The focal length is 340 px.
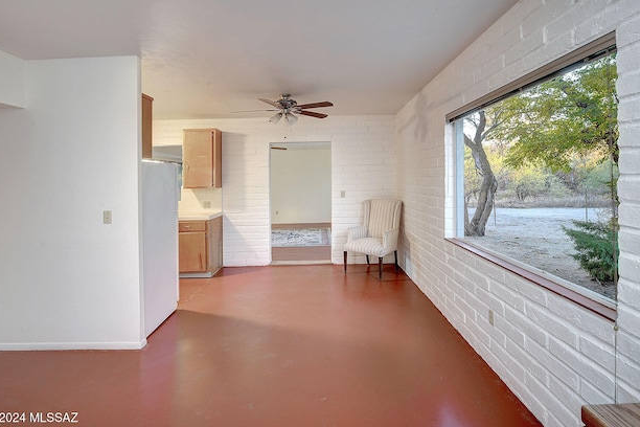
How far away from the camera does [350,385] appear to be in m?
2.19

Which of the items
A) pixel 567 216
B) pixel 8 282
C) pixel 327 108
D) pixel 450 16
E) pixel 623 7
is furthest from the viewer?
pixel 327 108

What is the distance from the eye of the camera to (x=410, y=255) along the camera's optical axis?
4643 millimetres

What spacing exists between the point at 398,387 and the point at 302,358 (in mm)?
742

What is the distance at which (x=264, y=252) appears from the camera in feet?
18.3

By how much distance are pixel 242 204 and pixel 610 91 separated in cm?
480

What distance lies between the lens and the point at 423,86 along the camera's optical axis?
3827mm

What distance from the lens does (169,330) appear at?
314 centimetres

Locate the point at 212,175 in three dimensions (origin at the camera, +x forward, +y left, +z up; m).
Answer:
(5.20, 1.62, 0.58)

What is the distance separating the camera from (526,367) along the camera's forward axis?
1930 millimetres

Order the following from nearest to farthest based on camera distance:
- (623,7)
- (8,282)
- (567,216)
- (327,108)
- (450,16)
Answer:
(623,7), (567,216), (450,16), (8,282), (327,108)

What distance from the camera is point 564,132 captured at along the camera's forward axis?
1.82m

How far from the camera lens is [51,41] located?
8.00 feet

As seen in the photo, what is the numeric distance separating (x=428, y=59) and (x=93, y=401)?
349 cm

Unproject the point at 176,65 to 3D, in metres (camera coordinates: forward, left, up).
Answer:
(3.02, 1.26, 1.29)

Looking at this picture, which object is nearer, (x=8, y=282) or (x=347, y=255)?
(x=8, y=282)

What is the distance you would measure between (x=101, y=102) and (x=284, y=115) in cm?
190

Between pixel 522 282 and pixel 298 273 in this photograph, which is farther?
pixel 298 273

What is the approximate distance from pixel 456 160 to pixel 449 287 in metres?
1.19

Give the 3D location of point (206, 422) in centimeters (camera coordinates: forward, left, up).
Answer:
(187, 62, -114)

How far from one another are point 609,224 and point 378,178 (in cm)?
407

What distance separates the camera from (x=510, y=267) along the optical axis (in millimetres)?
2148

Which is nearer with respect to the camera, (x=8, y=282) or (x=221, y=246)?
(x=8, y=282)
